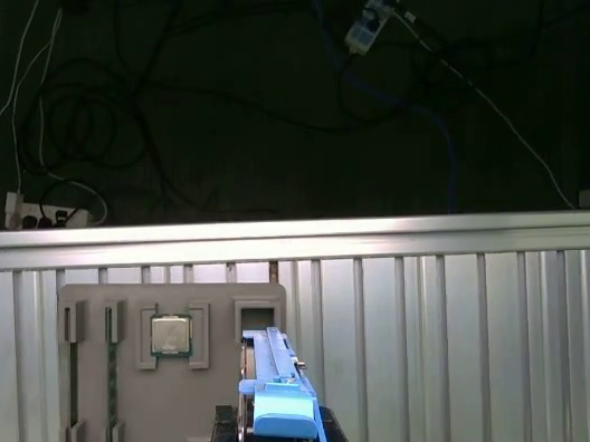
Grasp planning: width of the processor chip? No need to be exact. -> 3 centimetres
